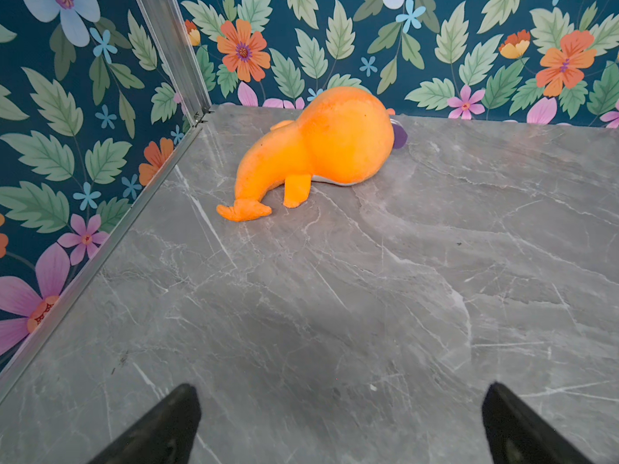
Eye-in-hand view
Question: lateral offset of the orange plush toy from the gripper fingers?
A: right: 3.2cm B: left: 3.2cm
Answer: B: left: 3.2cm

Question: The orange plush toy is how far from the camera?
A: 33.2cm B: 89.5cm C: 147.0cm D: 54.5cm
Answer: A: 33.2cm

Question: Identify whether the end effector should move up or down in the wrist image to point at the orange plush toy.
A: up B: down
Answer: A: up

